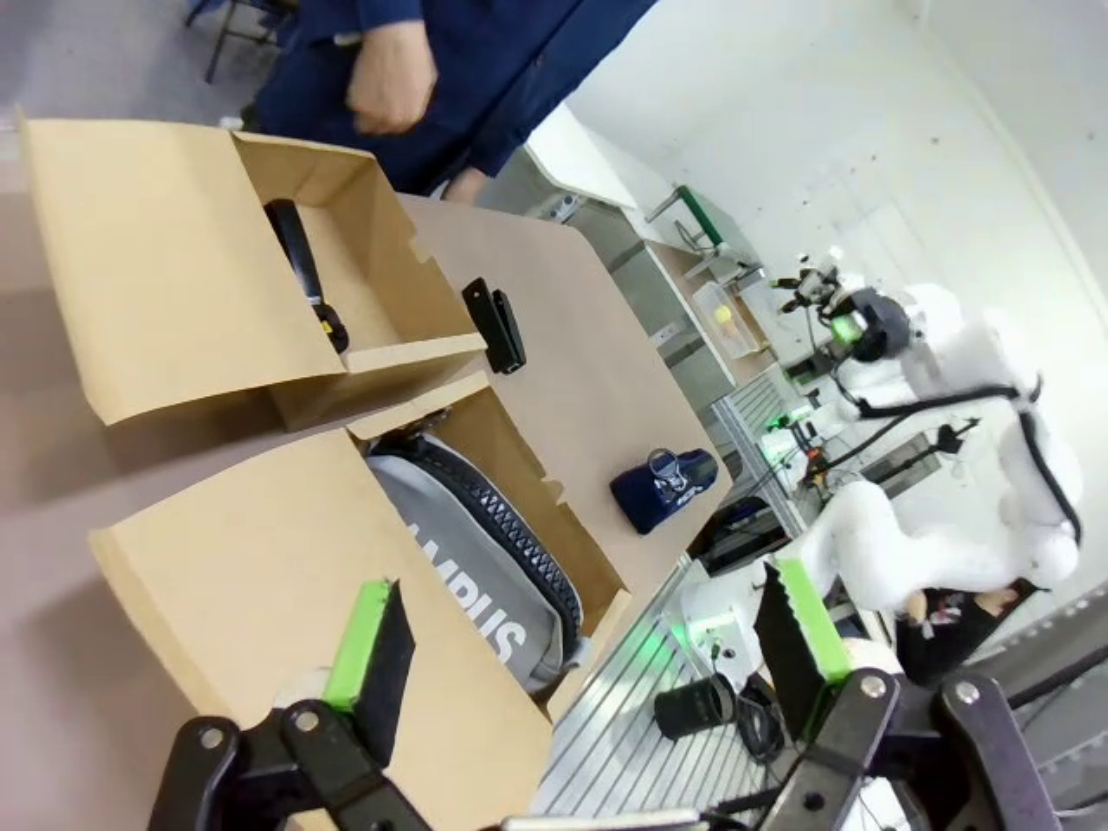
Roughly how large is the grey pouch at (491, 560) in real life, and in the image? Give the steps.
Real size ≈ 20.1 cm
Edge pixels: (399, 433), (569, 667)
Size in the image = sqrt((569 - 399)^2 + (667 - 433)^2) = 289 px
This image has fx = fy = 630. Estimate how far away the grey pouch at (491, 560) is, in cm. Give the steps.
Depth = focal length * real size / size in the image = 630 * 20.1 / 289 = 43.8 cm
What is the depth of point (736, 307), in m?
2.200
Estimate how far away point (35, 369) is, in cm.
30.7
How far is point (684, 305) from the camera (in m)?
1.990
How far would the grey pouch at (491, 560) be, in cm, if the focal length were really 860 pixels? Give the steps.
Depth = focal length * real size / size in the image = 860 * 20.1 / 289 = 59.8 cm
